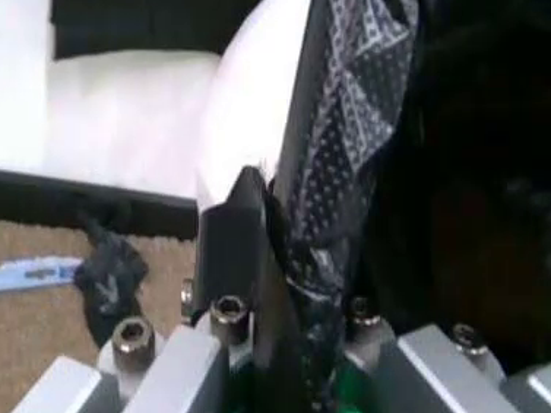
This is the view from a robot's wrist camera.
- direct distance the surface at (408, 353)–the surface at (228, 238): 4.8 cm
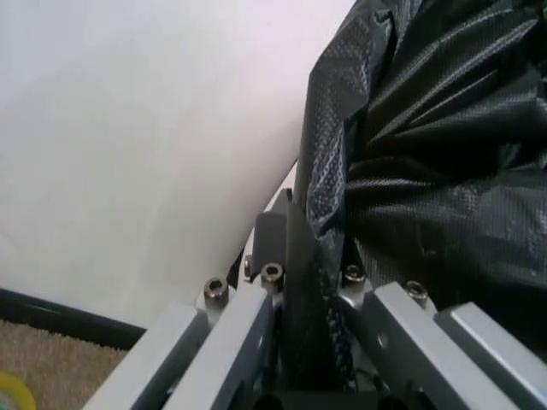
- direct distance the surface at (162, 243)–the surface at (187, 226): 4.1 cm
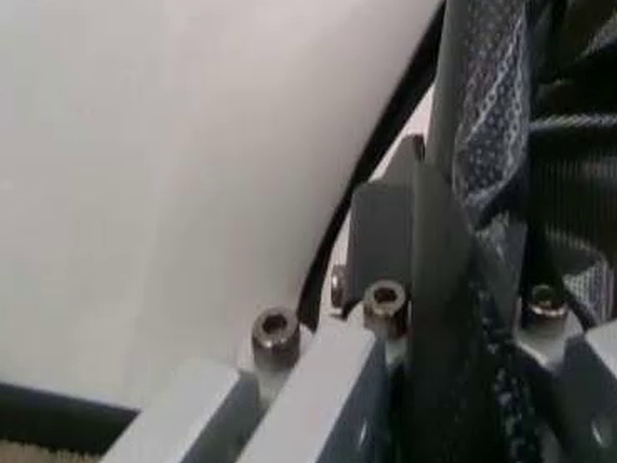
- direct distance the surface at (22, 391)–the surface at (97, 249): 14.2 cm
